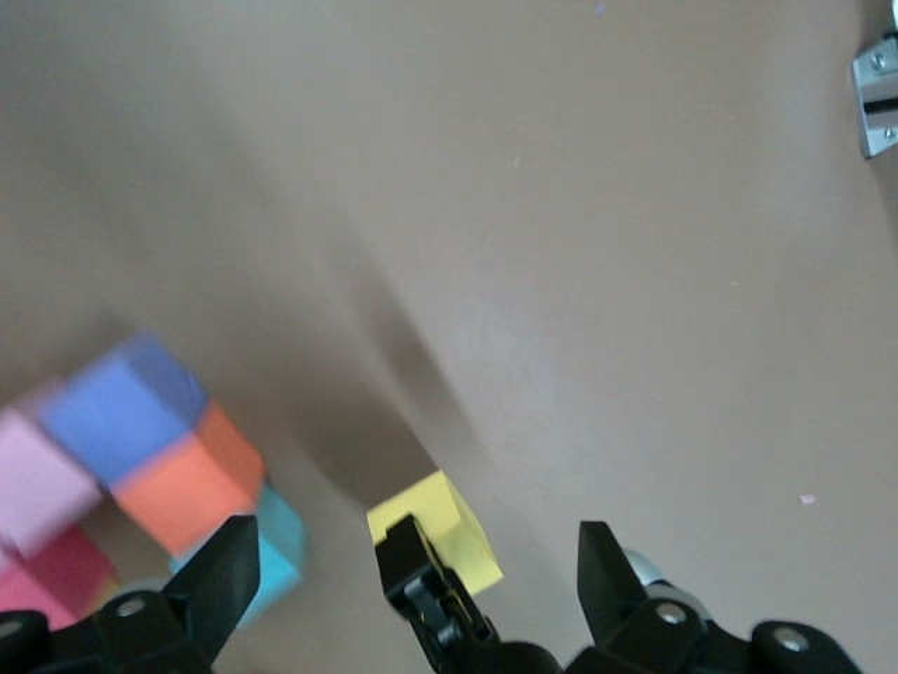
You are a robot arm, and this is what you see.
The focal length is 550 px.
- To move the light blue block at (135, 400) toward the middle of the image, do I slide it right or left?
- right
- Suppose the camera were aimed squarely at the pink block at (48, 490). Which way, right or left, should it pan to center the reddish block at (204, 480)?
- right
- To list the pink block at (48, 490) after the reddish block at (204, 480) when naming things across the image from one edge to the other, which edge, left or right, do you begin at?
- right
